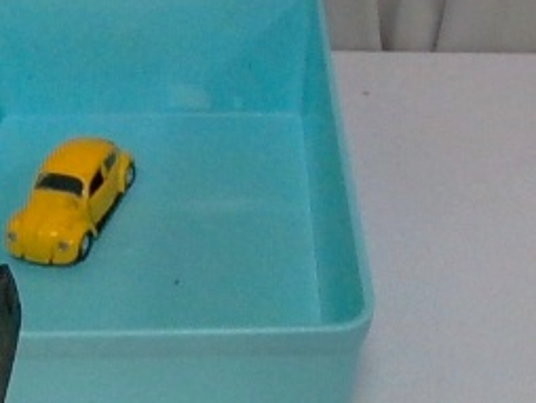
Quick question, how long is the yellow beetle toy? roughly 3.2 inches
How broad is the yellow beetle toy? roughly 1.7 inches
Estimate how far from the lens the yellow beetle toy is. roughly 18.1 inches
